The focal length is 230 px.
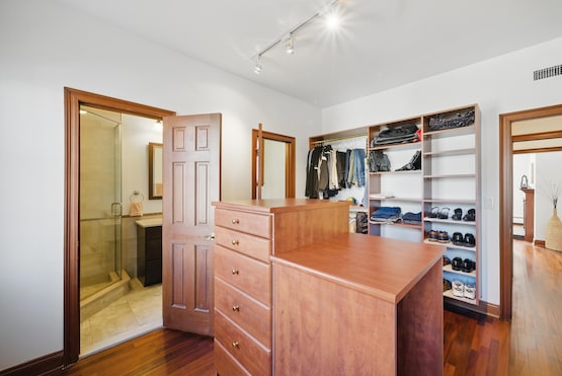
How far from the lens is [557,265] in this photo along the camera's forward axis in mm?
3522

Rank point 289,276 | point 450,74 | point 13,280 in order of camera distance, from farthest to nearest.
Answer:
1. point 450,74
2. point 13,280
3. point 289,276

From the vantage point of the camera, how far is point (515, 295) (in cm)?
265

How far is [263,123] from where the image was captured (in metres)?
3.23

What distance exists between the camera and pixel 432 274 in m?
1.13

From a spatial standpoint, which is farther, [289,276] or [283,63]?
[283,63]

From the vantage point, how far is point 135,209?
3552 mm

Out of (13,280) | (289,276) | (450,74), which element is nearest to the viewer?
(289,276)

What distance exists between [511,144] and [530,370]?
204 centimetres

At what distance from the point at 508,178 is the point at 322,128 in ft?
8.81

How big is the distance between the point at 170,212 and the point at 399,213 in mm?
2829

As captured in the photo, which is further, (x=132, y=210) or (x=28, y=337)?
(x=132, y=210)

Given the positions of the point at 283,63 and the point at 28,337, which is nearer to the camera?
the point at 28,337

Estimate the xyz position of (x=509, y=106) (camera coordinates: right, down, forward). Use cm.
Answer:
(241, -85, 218)

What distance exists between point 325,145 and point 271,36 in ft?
6.77

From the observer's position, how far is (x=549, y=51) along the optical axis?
1.95 metres

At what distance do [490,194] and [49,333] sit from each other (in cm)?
418

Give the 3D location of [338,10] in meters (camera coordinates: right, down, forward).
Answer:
(0.47, -1.41, 1.74)

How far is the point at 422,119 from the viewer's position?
2.53 metres

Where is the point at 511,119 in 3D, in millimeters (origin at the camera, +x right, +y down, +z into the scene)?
(2419, -722, 2169)

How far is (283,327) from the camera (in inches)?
44.1

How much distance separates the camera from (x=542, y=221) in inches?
182

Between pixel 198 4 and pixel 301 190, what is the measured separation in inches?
106
